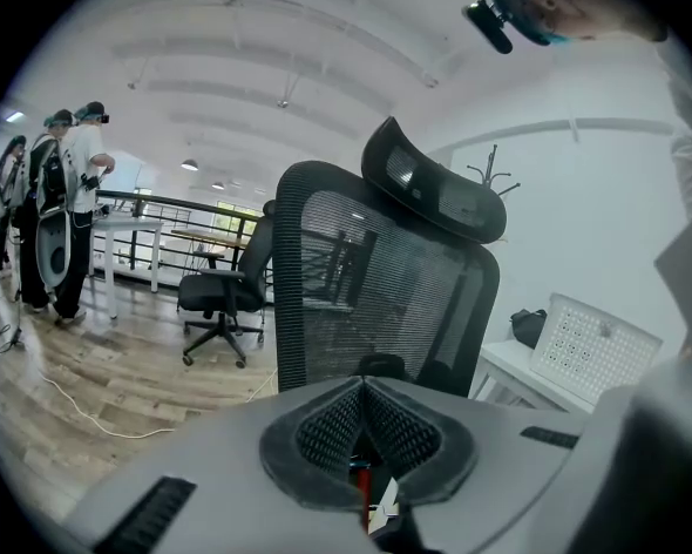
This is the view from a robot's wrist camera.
The black bag located at (x=528, y=328) sits 55.6 centimeters from the camera.
Taking depth into account, the black bag located at (x=528, y=328) and point (x=462, y=366) are 59.9 centimeters apart.
Along the camera's viewing axis, point (x=245, y=220) is 202.2 centimeters out.
When point (x=517, y=390) and point (x=305, y=209) are compared by distance to the camera, the closer is point (x=305, y=209).
